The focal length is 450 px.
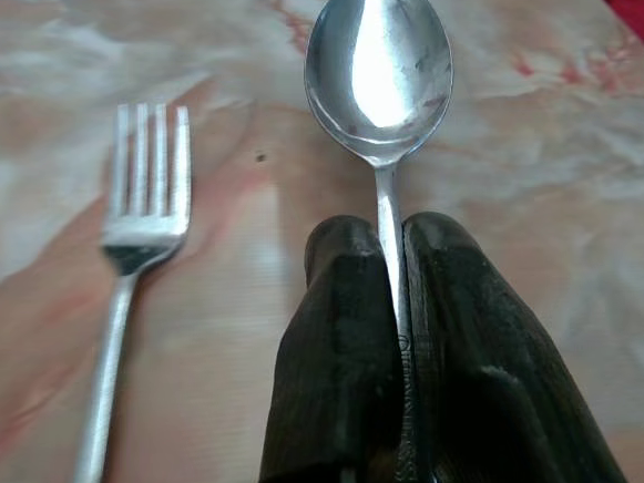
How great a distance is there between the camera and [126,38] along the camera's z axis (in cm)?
17.9

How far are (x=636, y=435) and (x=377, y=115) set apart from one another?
0.351ft

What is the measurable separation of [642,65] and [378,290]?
0.23m

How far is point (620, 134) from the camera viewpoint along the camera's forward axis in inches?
7.11

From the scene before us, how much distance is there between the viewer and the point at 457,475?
0.202ft

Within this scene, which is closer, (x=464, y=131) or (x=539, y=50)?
(x=464, y=131)

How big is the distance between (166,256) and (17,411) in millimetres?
49

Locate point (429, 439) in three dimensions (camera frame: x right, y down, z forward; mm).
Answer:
(16, 30, 68)

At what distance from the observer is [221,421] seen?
0.10 metres

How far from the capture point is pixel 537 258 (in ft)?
0.45

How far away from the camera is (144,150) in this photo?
14.3 cm

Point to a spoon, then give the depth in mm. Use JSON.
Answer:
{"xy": [378, 63], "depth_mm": 129}

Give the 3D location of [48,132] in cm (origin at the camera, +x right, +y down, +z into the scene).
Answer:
(-8.9, -3.6, 14.5)

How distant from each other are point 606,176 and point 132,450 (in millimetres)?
176

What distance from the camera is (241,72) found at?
0.17 m

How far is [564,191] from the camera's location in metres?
0.16

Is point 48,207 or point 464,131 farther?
point 464,131
